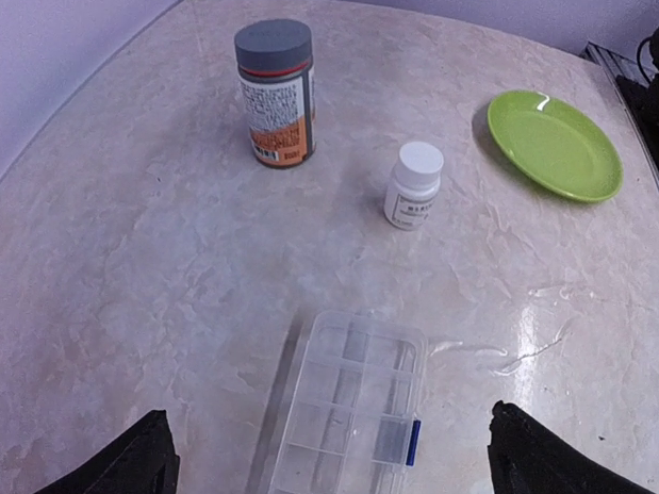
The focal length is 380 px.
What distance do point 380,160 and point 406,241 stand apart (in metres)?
0.08

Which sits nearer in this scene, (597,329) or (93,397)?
(93,397)

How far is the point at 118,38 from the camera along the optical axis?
0.46 meters

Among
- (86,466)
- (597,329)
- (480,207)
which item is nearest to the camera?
(86,466)

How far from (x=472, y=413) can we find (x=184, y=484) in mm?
172

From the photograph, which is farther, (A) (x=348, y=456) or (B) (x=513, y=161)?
(B) (x=513, y=161)

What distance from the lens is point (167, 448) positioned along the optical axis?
9.0 cm

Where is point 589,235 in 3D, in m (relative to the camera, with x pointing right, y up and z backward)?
(0.219, 0.009, -0.265)

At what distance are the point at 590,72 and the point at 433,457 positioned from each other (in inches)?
21.60

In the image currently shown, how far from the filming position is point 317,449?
0.617 ft

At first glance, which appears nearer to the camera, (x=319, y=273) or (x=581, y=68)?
(x=319, y=273)

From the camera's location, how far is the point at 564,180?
290 mm

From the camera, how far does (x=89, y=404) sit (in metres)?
0.19

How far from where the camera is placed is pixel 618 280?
0.24m

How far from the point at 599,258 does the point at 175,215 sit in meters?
0.34

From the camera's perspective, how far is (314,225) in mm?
267

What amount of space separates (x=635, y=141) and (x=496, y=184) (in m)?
0.25

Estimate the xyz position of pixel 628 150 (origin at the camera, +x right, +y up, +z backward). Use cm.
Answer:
(34.6, 11.1, -32.9)

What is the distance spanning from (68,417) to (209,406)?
0.337ft

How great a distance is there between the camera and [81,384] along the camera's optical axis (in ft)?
0.66

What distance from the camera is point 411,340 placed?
0.22 m

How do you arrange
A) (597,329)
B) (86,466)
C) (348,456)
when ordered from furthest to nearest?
(597,329), (348,456), (86,466)

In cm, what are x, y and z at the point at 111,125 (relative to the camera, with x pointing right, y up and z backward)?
(-22.9, 12.8, -33.5)
